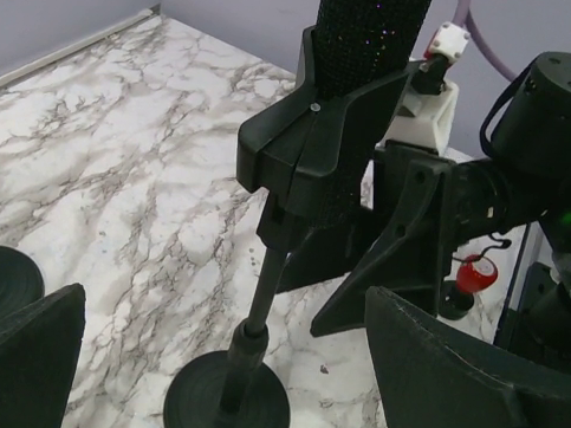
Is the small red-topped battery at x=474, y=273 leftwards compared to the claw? No
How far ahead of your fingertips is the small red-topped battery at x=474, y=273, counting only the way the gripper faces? Close to 7.3 inches.
